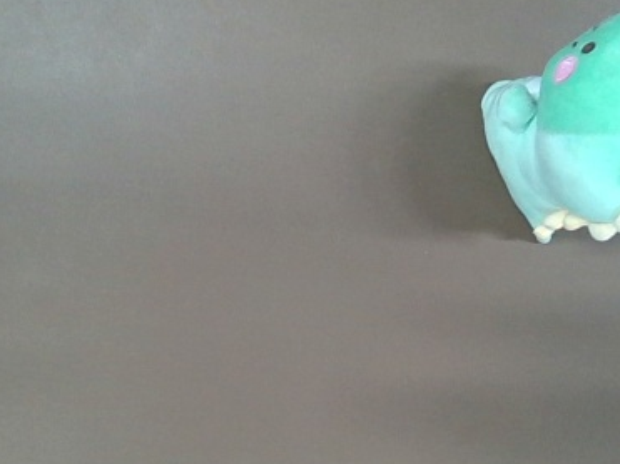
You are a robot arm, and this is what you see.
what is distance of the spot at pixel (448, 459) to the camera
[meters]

The spot at pixel (448, 459) sits about 0.575 m away.

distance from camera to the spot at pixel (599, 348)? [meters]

Its depth is about 0.558 m.

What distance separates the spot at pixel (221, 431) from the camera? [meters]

The depth is 0.583 m.

